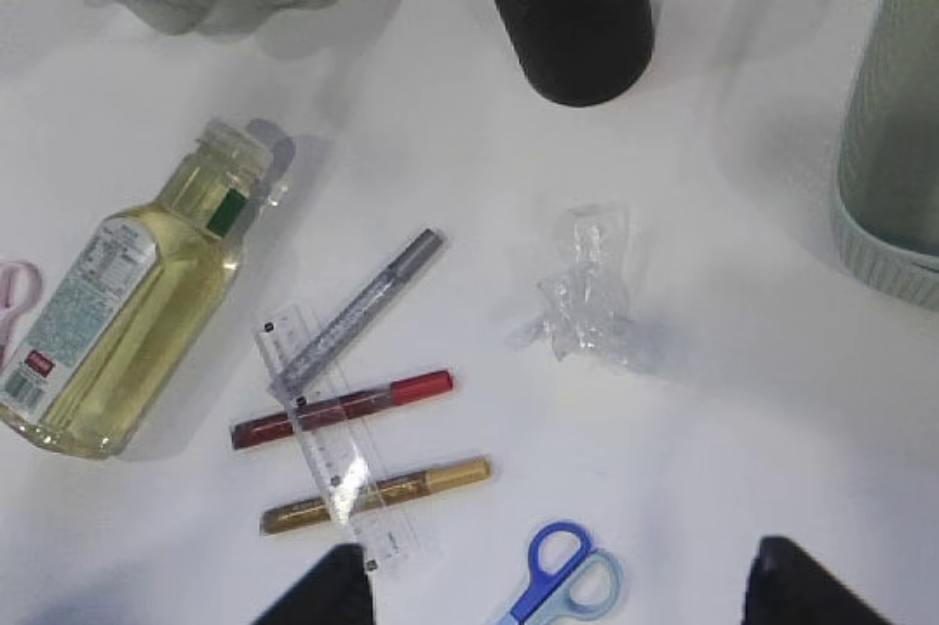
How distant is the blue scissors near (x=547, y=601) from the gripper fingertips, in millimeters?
325 millimeters
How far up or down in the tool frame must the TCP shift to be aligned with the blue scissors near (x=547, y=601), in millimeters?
207 millimeters down
